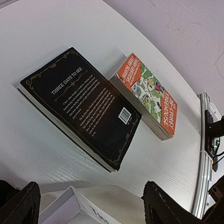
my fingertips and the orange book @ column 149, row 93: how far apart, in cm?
30.4 centimetres
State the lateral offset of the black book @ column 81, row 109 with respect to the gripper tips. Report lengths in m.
left 0.021 metres
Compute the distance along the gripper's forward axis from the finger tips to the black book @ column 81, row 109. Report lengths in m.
0.174 metres
